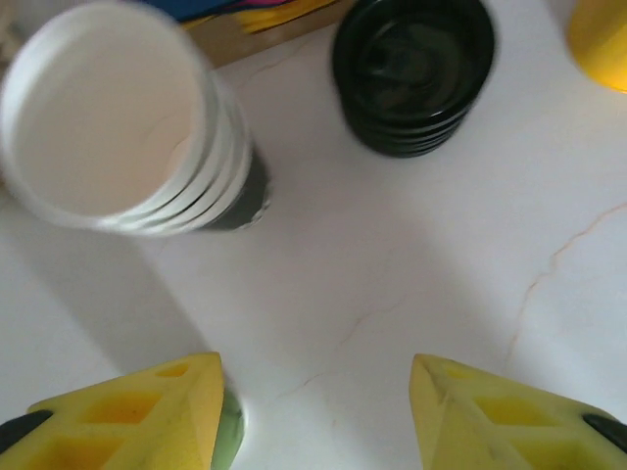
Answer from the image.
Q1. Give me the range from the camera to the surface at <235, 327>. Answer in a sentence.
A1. In this image, the depth of the surface at <235, 327> is roughly 29.2 cm.

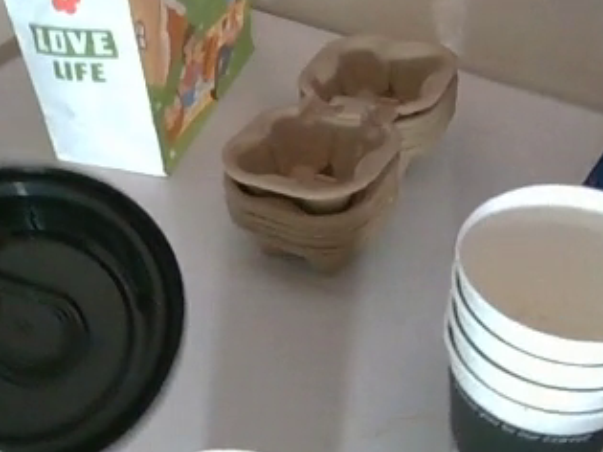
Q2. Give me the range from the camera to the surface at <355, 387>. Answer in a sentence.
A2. In this image, the depth of the surface at <355, 387> is roughly 46.2 cm.

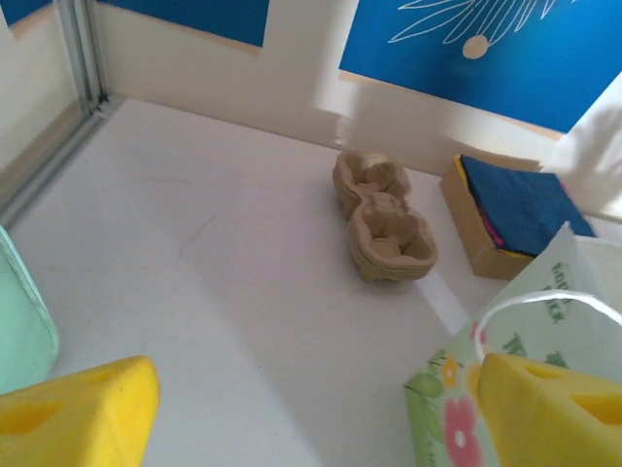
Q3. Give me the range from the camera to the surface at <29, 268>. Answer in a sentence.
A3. In this image, the depth of the surface at <29, 268> is roughly 40.2 cm.

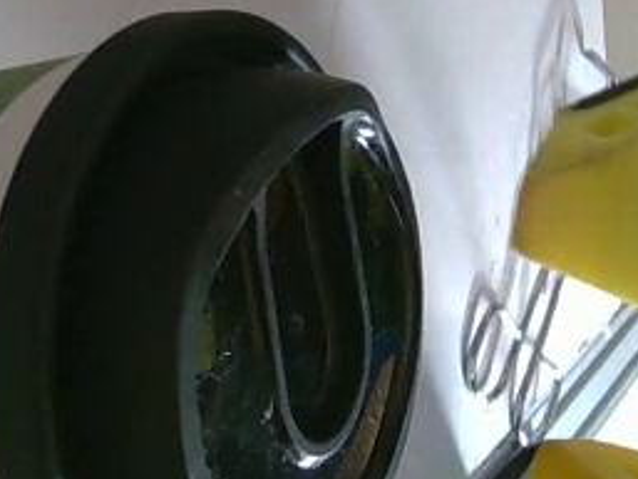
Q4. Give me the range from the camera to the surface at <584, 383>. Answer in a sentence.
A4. In this image, the depth of the surface at <584, 383> is roughly 63.7 cm.

